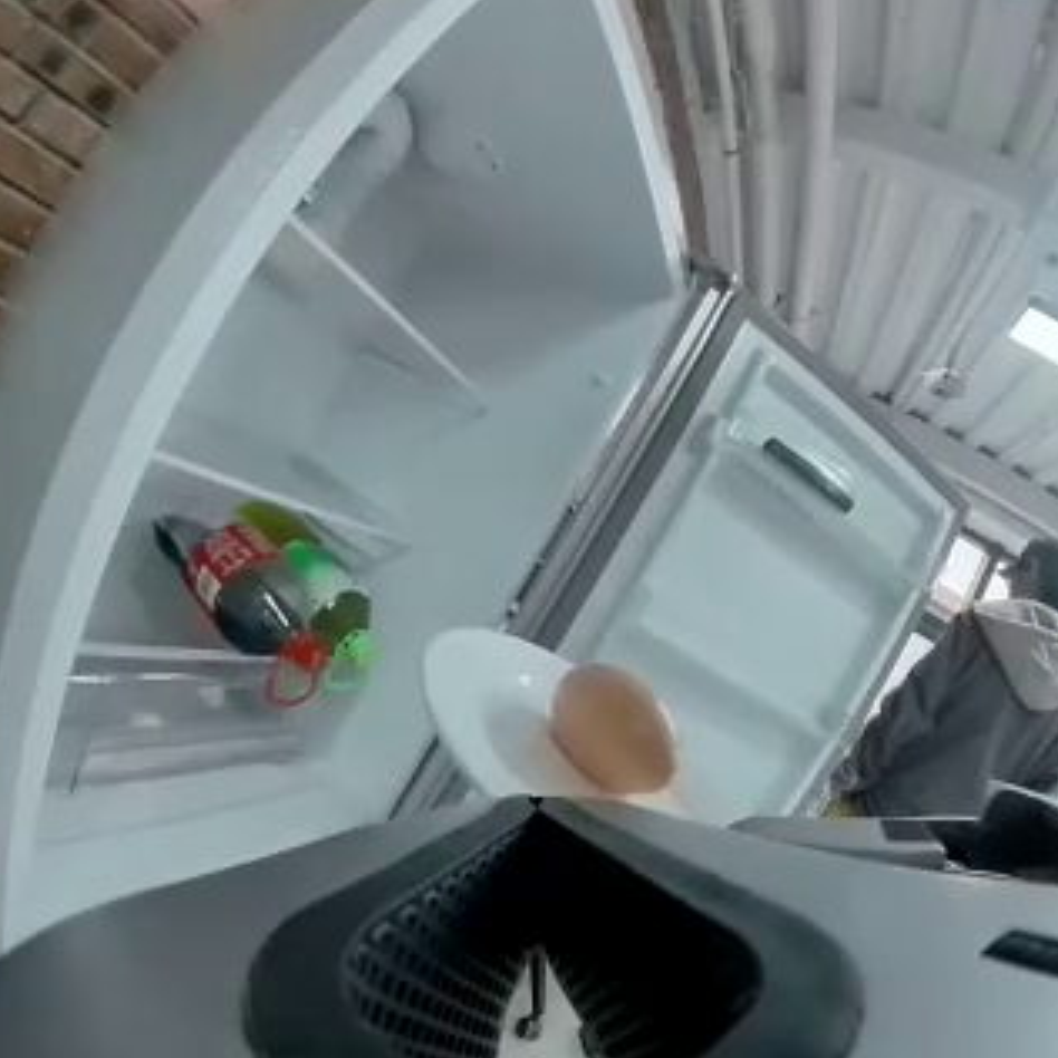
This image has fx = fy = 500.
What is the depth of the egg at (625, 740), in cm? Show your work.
True size ≈ 5.5 cm
Edge pixels: (563, 678), (667, 782)
Size in the image = √((667 − 563)² + (782 − 678)²) = 147 px
Distance from the camera = focal length × true size / size in the image = 500 × 5.5 / 147 = 18.7 cm
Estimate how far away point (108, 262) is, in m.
0.191
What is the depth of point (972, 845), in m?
0.132
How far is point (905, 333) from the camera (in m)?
2.019
